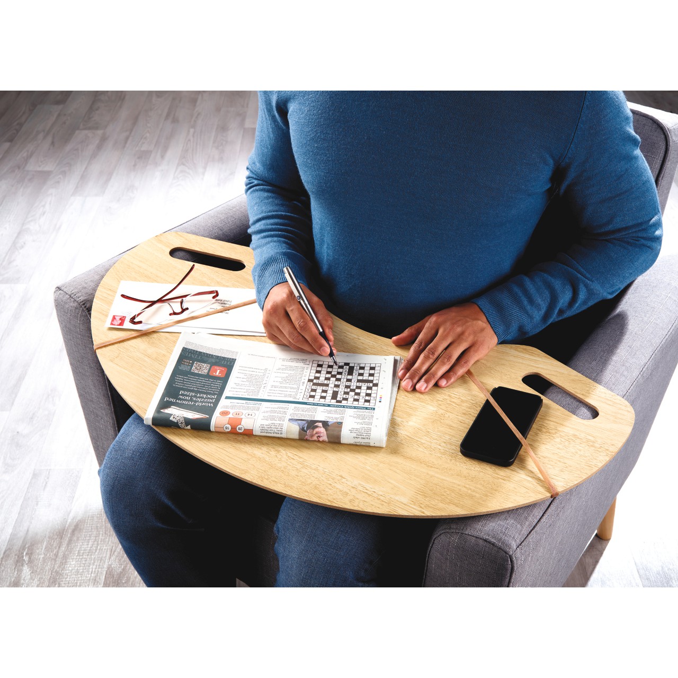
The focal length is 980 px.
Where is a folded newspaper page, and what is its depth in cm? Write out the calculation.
Position in the image: (276, 391)
Edge pixels: (160, 383), (394, 401)
Size in pixels = √((394 − 160)² + (401 − 383)²) = 235 px
Real size ≈ 28.3 cm
Distance from the camera = focal length × real size ÷ size in pixels = 980 × 28.3 ÷ 235 = 118.0 cm
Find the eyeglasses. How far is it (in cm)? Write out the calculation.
Position in the image: (171, 304)
Edge pixels: (130, 319), (218, 292)
Size in pixels = √((218 − 130)² + (319 − 292)²) = 92 px
Real size ≈ 12.7 cm
Distance from the camera = focal length × real size ÷ size in pixels = 980 × 12.7 ÷ 92 = 135.3 cm
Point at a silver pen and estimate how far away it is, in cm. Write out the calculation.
Position in the image: (306, 306)
Edge pixels: (285, 267), (336, 363)
Size in pixels = √((336 − 285)² + (363 − 267)²) = 109 px
Real size ≈ 14.2 cm
Distance from the camera = focal length × real size ÷ size in pixels = 980 × 14.2 ÷ 109 = 127.7 cm
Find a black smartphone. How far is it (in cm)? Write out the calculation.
Position in the image: (497, 430)
Edge pixels: (474, 458), (529, 393)
Size in pixels = √((529 − 474)² + (458 − 393)²) = 85 px
Real size ≈ 9.8 cm
Distance from the camera = focal length × real size ÷ size in pixels = 980 × 9.8 ÷ 85 = 113.0 cm
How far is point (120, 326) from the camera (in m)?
1.300
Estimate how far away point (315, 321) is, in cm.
125.6
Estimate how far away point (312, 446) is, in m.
1.129
